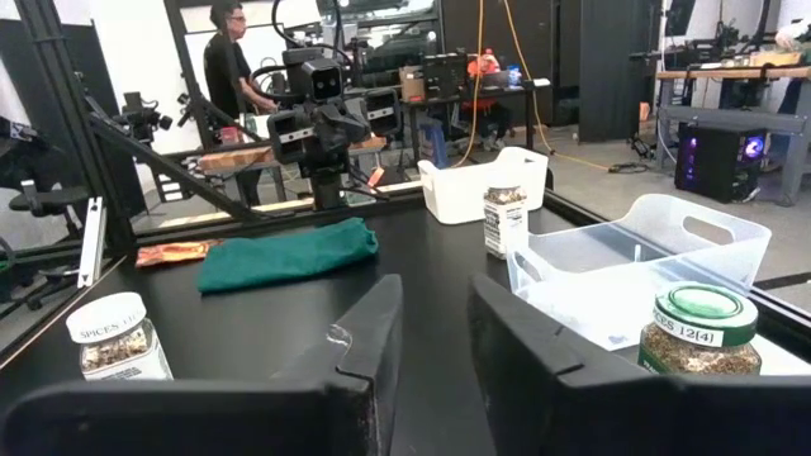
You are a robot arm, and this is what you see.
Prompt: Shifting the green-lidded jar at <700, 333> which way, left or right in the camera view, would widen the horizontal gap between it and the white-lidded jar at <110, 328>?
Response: right

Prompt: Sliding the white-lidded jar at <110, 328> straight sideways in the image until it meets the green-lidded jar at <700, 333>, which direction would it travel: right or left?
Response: right

